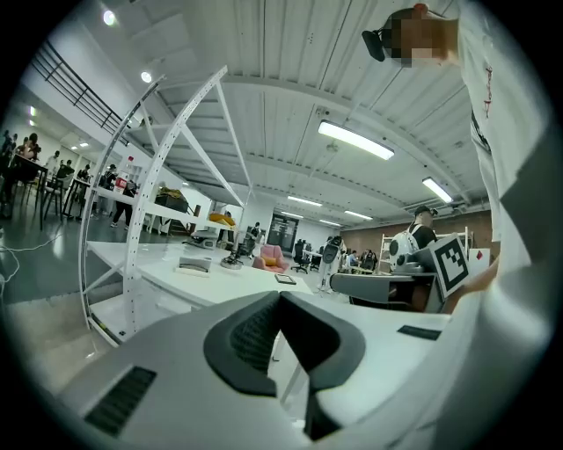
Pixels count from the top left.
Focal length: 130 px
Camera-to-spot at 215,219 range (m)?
1.70 m

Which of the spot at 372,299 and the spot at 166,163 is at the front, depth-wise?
the spot at 372,299

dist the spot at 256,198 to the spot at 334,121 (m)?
3.48 m

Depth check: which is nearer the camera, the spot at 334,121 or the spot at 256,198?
the spot at 334,121

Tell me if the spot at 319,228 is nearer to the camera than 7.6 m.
yep

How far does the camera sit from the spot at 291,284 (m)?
0.76 m

